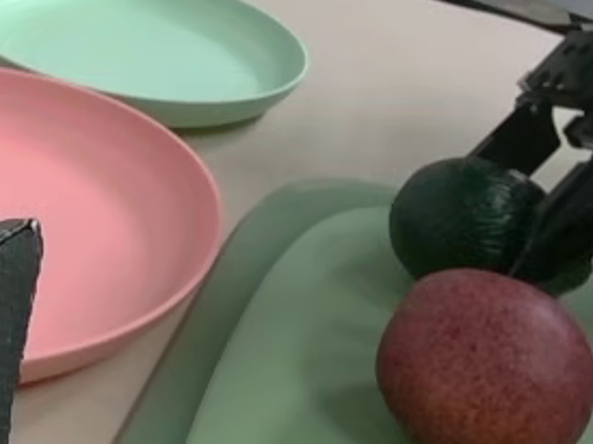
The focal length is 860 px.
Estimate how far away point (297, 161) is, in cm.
40.3
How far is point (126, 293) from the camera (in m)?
0.28
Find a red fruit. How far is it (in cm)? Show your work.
Location: (483, 364)
Edges: (397, 314), (580, 437)
Size in pixels = sqrt((580 - 397)^2 + (437 - 314)^2) = 220 px
True size ≈ 6.0 cm
Depth = focal length * true size / size in pixels = 860 * 6.0 / 220 = 23.5 cm
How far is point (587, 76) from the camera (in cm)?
31.0
